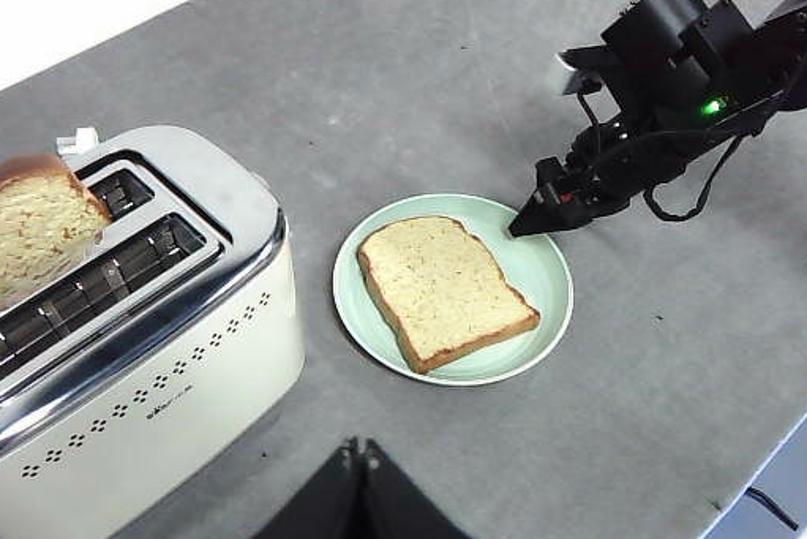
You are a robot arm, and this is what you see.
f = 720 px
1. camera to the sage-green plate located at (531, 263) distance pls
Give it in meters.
0.646 m, roughly.
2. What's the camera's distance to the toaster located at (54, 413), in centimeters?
36.9 cm from the camera.
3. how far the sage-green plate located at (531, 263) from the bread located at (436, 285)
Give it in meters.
My estimate is 0.100 m.
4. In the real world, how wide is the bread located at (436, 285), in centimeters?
roughly 10.8 cm
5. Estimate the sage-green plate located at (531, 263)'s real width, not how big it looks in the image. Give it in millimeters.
Around 205 mm across.
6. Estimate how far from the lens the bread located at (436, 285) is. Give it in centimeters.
It's 60.6 cm away.
